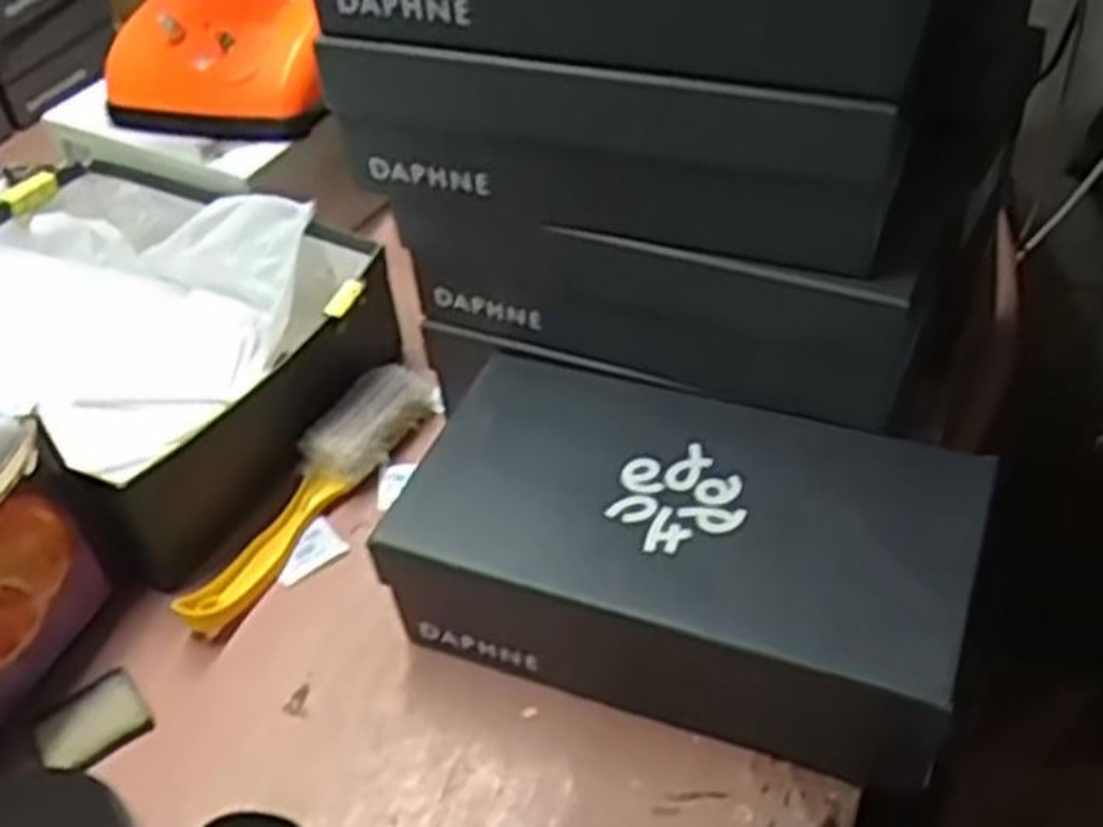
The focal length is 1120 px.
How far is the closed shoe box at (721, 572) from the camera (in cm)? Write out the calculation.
Edges: (377, 524), (963, 655)
True size across the view ~ 33.2 cm
Size in pixels = sqrt((963 - 377)**2 + (655 - 524)**2) = 600 px
Distance from the camera = focal length * true size / size in pixels = 1120 * 33.2 / 600 = 62.0 cm
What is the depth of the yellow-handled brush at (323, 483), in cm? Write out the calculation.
Edges: (421, 372), (180, 619)
True size across the view ~ 22.2 cm
Size in pixels = sqrt((421 - 180)**2 + (619 - 372)**2) = 345 px
Distance from the camera = focal length * true size / size in pixels = 1120 * 22.2 / 345 = 72.1 cm
